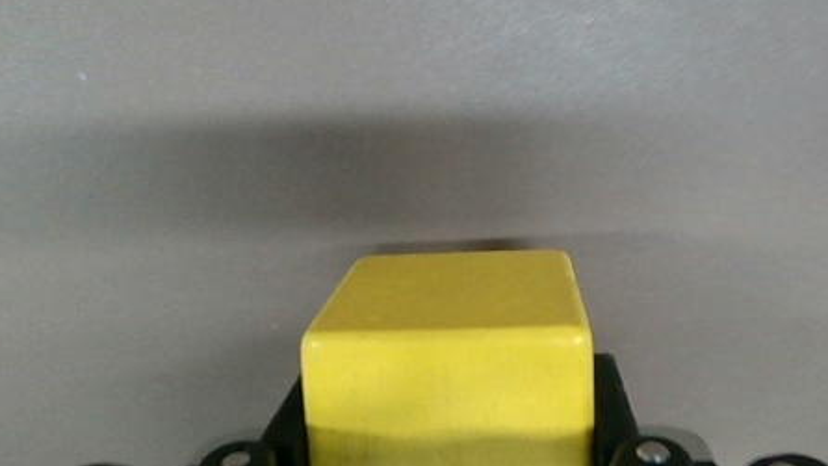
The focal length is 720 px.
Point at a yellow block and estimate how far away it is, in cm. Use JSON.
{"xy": [450, 361], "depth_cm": 12.6}
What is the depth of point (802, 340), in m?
0.200
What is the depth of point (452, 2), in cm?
19.0
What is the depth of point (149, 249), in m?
0.192
